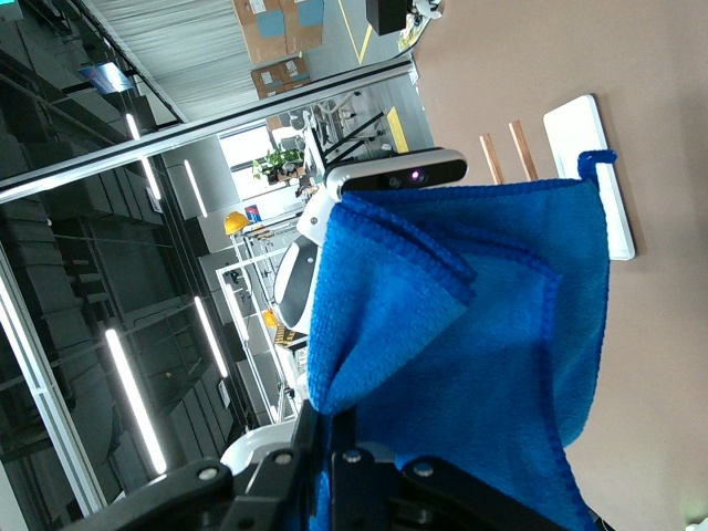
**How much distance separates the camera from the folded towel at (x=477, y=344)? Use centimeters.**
16.4 cm.

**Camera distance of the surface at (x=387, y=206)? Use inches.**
6.3 in.

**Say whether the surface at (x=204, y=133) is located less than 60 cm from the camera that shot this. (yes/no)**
No.

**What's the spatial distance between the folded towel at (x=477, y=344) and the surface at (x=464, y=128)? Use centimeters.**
91.0 cm.

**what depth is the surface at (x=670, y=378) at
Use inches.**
24.1 in.

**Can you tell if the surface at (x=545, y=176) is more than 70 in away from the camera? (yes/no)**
No.

